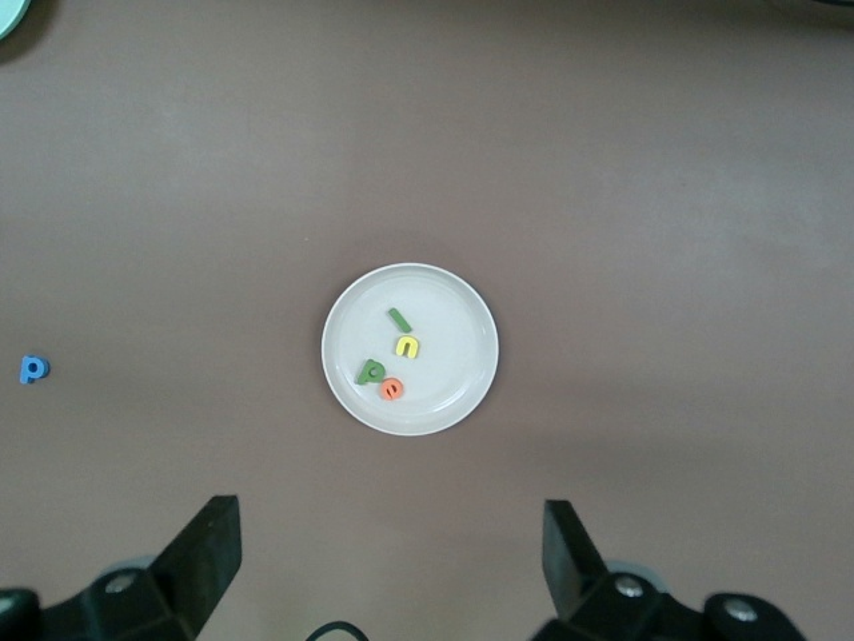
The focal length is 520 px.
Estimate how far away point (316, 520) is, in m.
0.637
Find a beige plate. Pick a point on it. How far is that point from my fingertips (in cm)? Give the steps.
Where the fingertips would meet: at (396, 510), depth ≈ 16.4 cm
Beige plate: at (454, 341), depth ≈ 60.1 cm
Forward = object depth - fingertip depth = 60.1 - 16.4 = 43.7 cm
Right of the fingertips ≈ 3.9 cm
Down from the fingertips ≈ -3.8 cm
Distance = sqrt(forward^2 + right^2 + down^2) = sqrt(43.7^2 + 3.9^2 + (-3.8)^2) = 44.0 cm
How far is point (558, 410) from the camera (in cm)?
62.2
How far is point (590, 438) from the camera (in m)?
0.628
